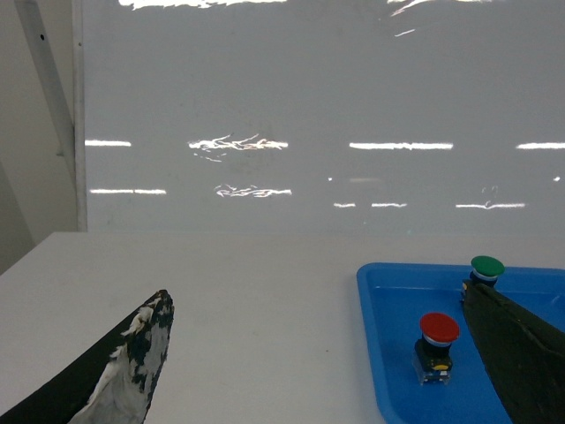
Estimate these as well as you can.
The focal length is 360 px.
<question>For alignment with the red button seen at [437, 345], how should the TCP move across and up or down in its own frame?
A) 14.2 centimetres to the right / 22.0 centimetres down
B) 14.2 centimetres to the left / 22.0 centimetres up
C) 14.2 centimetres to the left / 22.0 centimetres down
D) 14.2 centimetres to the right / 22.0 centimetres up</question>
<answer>A</answer>
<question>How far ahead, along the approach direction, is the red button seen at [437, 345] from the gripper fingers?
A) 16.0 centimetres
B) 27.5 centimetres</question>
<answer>A</answer>
